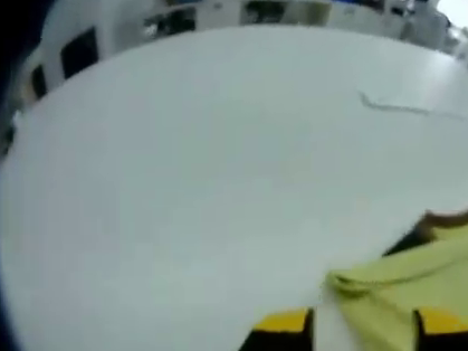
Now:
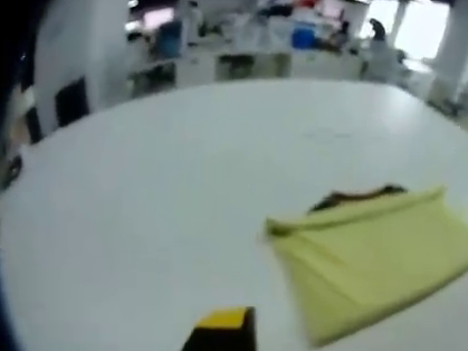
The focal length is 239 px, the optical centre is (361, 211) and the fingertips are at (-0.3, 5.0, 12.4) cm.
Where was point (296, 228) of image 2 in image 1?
[372, 288]
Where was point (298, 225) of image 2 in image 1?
[375, 282]
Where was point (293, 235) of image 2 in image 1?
[367, 297]
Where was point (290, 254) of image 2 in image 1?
[365, 326]
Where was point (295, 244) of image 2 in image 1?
[370, 311]
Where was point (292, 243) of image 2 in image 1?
[366, 308]
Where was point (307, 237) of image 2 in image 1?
[386, 299]
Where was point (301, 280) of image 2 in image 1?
out of view
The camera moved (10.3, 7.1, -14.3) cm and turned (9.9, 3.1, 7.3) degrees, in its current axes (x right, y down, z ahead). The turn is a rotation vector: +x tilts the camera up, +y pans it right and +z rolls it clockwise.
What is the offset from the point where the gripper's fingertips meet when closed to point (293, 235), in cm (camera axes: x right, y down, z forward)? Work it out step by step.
Match in image 1: (367, 297)
Lens distortion: small
Without the rotation = (367, 297) rotated by (-9.9, -3.1, -7.3) degrees = (369, 346)
Disparity in y = 346 − 235 = 111 px
Pixels from centre = 346 − 211 = 135 px
Depth = (focal length × move down − pixels from centre × move ahead) / disparity = (239 × 7.1 − 135 × (-14.3)) / 111 = (1696.9 − (-1930.5)) / 111 = 3627.4 / 111 = 32.7 cm
Right of the camera ≈ -9.6 cm
Down from the camera ≈ 3.4 cm
Offset = (right, down, depth) − fingertips = (-9.6, 3.4, 32.7) − (-0.3, 5.0, 12.4) = (-9.3, -1.6, 20.3) cm
Between the fingers? no
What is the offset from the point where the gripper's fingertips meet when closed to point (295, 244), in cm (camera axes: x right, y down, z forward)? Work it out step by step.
Match in image 1: (370, 311)
Lens distortion: small
Without the rotation = (370, 311) rotated by (-9.9, -3.1, -7.3) degrees = (374, 362)
Disparity in y = 362 − 244 = 118 px
Pixels from centre = 362 − 211 = 151 px
Depth = (focal length × move down − pixels from centre × move ahead) / disparity = (239 × 7.1 − 151 × (-14.3)) / 118 = (1696.9 − (-2159.3)) / 118 = 3856.2 / 118 = 32.7 cm
Right of the camera ≈ -9.3 cm
Down from the camera ≈ 4.7 cm
Offset = (right, down, depth) − fingertips = (-9.3, 4.7, 32.7) − (-0.3, 5.0, 12.4) = (-9.0, -0.3, 20.3) cm
Between the fingers? no
